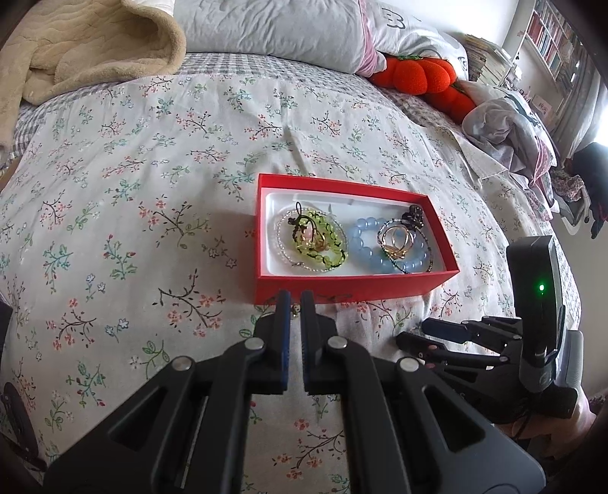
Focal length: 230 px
1. Compared to the spot at pixel (266,336), how much farther from the lens is the orange plush at (418,76)? Use a full sentence.
Relative to the camera, the orange plush at (418,76) is deeper than the spot at pixel (266,336) by 46.4 cm.
2. which one is more distant the spot at pixel (174,197) or the spot at pixel (133,336)
Use a full sentence.
As for the spot at pixel (174,197) and the spot at pixel (133,336), the farther away is the spot at pixel (174,197).
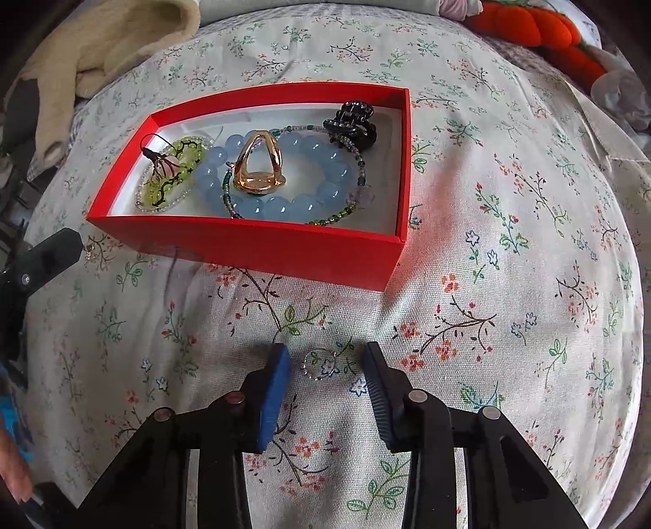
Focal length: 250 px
3. Compared to the red box at (260,243), how much farther from the lens is the spot at pixel (484,300)? Use a full sentence.
Relative to the camera, the spot at pixel (484,300) is deeper than the red box at (260,243) by 2.7 cm.
4. which one is more distant the spot at pixel (251,225) or the spot at pixel (422,210)
Use a full sentence.
As for the spot at pixel (251,225) and the spot at pixel (422,210), the farther away is the spot at pixel (422,210).
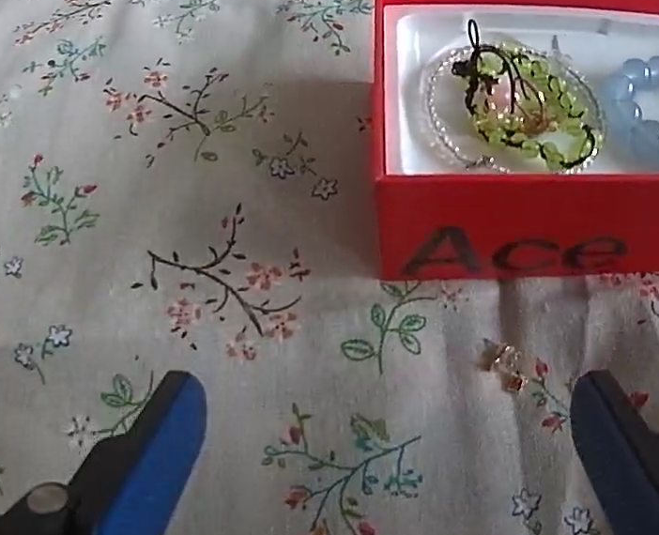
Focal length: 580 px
5. Compared to the spot at pixel (91,496), how much farther from the lens is the spot at pixel (564,162)? Use a full sentence.
Relative to the camera, the spot at pixel (564,162) is deeper than the spot at pixel (91,496) by 8.2 cm.
6. which one is more distant the spot at pixel (627,178) or the spot at pixel (68,467)
Use a full sentence.
As for the spot at pixel (627,178) and the spot at pixel (68,467), the farther away is the spot at pixel (68,467).
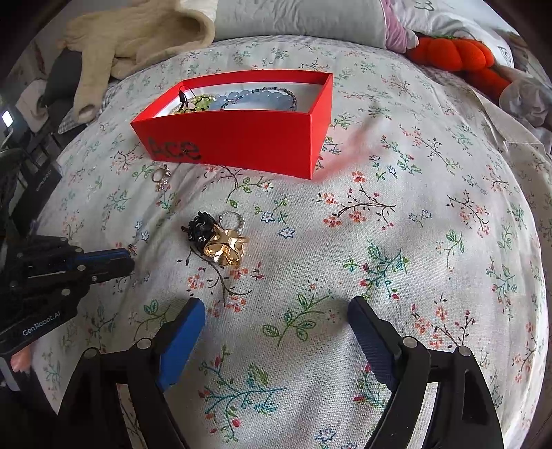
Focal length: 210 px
7. which one is more distant the earring at (160,176) or the spot at pixel (376,297)
Use a full sentence.
As for the earring at (160,176) and the spot at pixel (376,297), the farther away is the earring at (160,176).
